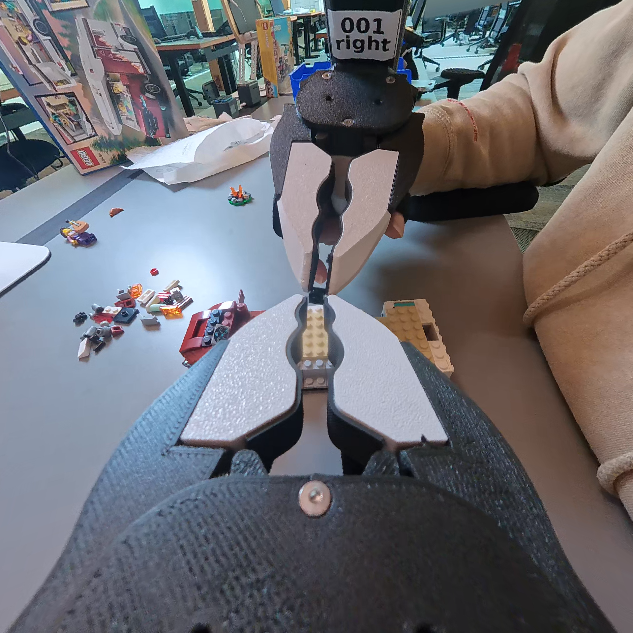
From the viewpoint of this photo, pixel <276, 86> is 95 cm away.
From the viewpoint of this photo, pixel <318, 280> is 20 cm away.
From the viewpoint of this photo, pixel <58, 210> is 40 cm away.
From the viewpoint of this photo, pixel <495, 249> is 28 cm away.
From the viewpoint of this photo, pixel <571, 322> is 17 cm away.
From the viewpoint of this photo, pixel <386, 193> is 15 cm away.
